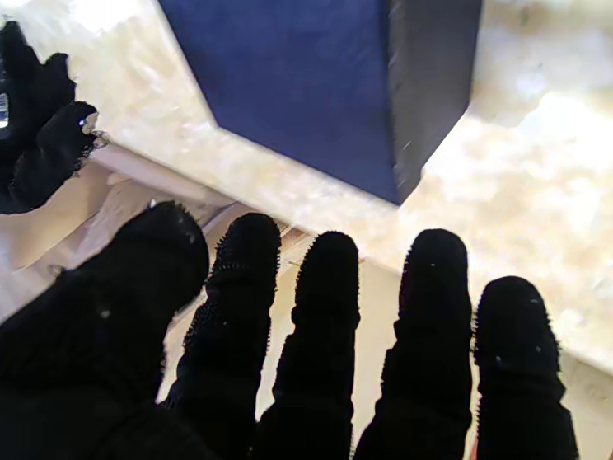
- more remote of the spot at column 21, row 285 and the spot at column 460, row 359: spot at column 21, row 285
- the spot at column 306, row 223 depth from viewpoint (mm): 496
- the spot at column 386, row 133 depth value (mm): 190
- the spot at column 578, row 40 camera distance (mm): 194
- the spot at column 252, row 108 distance from viewpoint (mm): 238
- distance between the spot at column 21, row 285 and the spot at column 612, row 345 (mm): 623
- range to the spot at column 612, row 345 (mm): 324
